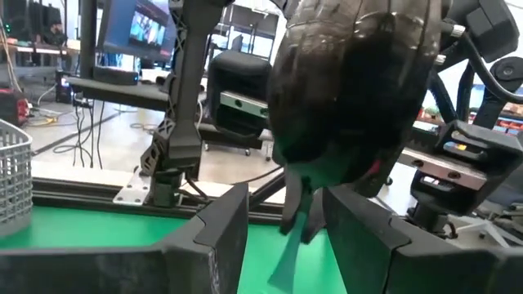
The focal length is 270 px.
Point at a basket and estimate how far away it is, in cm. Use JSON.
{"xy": [15, 139], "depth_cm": 37.8}
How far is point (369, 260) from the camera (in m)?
0.070
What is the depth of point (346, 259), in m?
0.083
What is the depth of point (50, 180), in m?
0.491
